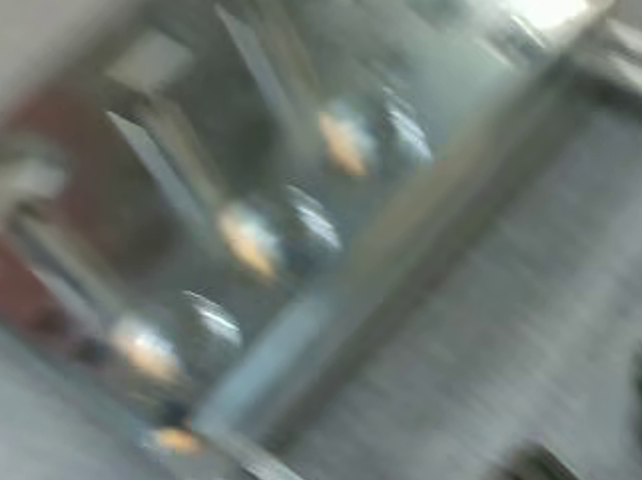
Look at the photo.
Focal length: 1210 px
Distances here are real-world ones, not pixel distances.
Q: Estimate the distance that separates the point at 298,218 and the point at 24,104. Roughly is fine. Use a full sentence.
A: Going straight from the point at 298,218 to the point at 24,104 covers 14 cm.
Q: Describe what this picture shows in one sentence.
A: A very blurry, tilted close-up shows a row of shiny, rounded shapes with orange glints beside a long straight edge, with a plain grey surface at the lower right.
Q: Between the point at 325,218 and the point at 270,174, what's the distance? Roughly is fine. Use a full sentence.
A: The straight-line distance between the point at 325,218 and the point at 270,174 is 3 cm.
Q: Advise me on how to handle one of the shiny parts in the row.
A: Approach it slowly and touch it gently, after getting a sharper view to check what it is and whether it's fixed in place.
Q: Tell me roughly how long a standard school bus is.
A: A full-size school bus is roughly 11 to 12 metres long.
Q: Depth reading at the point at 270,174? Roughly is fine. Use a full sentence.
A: From the look of it, the point at 270,174 is 44 cm from the camera.
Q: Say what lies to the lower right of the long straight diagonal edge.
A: A plain grey surface
